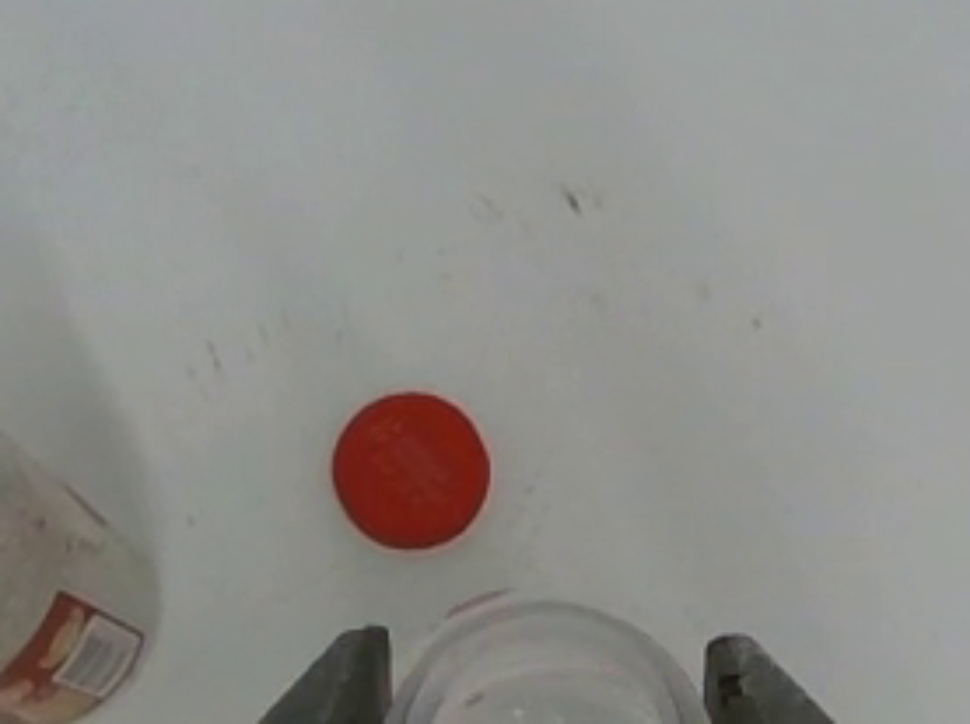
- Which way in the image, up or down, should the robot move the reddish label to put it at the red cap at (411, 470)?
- up
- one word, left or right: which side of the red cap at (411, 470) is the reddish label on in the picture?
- left
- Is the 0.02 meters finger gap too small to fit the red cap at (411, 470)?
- yep
